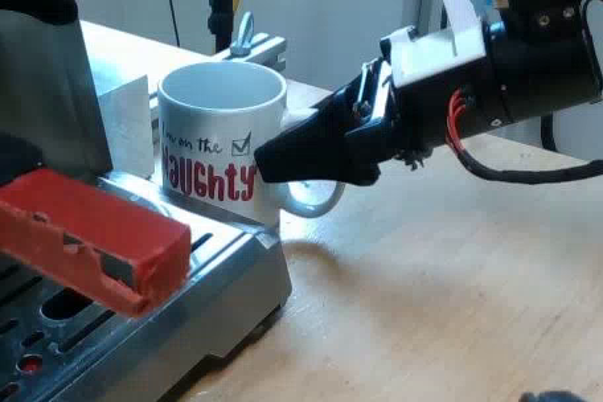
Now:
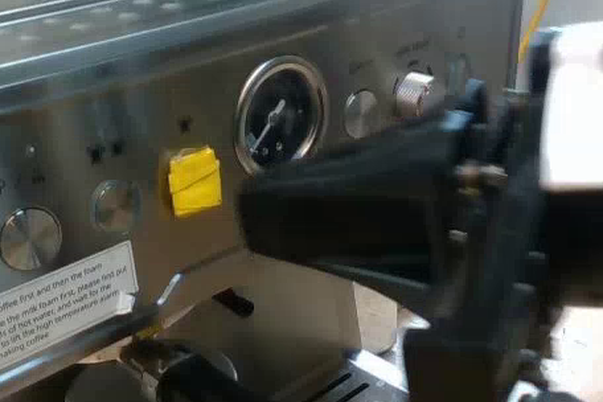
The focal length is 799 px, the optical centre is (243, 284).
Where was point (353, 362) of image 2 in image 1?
[103, 179]
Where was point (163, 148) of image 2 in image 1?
out of view
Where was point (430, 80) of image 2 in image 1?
out of view
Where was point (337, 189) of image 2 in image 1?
out of view
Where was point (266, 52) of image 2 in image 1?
out of view
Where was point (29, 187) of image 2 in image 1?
out of view
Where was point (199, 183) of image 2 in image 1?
out of view
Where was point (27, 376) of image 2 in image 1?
out of view
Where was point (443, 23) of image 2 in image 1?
out of view
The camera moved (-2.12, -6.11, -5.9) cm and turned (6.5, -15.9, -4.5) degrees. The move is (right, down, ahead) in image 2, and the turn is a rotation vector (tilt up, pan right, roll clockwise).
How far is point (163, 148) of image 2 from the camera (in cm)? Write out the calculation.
Same point in image 1: out of view, so can't triangulate
Depth ≈ 25.8 cm
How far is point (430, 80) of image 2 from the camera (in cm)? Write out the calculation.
Same point in image 1: out of view, so can't triangulate
Depth ≈ 32.4 cm
